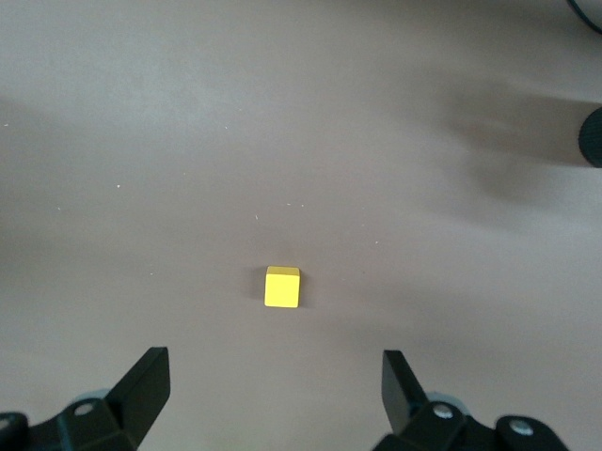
block (x, y)	(282,288)
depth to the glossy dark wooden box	No glossy dark wooden box visible.
true distance the point at (55,34) to the point at (38,203)	25.3 cm.
the point at (249,77) ↔ the point at (491,381) distance	63.0 cm.
